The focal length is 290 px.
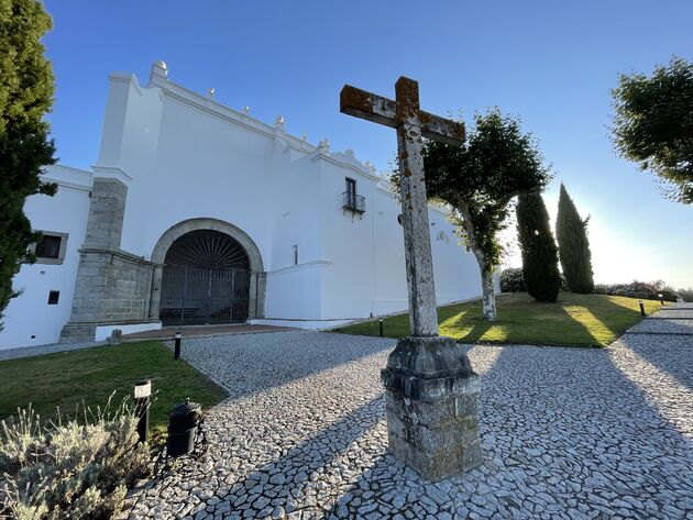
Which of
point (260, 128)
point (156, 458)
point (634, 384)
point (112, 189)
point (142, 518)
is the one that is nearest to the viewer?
point (142, 518)

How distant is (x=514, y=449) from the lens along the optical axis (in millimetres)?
2633

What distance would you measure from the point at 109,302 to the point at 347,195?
1097cm

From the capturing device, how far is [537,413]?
11.0ft

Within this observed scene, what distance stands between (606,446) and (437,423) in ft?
5.74

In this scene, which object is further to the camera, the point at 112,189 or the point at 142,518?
the point at 112,189

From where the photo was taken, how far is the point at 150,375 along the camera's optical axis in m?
5.28

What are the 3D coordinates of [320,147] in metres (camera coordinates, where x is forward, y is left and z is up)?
(14.54, 1.31, 5.68)

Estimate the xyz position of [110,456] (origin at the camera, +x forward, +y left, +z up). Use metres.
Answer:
(2.27, 1.87, -1.56)

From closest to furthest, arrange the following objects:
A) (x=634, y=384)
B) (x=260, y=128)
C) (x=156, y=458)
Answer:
(x=156, y=458), (x=634, y=384), (x=260, y=128)

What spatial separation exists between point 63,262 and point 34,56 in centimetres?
977

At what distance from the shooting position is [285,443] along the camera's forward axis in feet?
9.43

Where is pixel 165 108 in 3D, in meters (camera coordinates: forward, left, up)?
(14.20, 8.95, 7.51)

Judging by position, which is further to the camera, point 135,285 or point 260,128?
point 260,128

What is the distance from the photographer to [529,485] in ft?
7.02

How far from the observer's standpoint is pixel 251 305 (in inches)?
606

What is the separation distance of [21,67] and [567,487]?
7.02m

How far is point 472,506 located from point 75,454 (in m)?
2.85

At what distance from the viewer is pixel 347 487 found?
2184 millimetres

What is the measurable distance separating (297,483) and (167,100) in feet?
58.1

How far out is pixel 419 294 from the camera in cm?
261

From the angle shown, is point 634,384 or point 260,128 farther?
point 260,128

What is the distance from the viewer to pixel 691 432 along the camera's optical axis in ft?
9.19
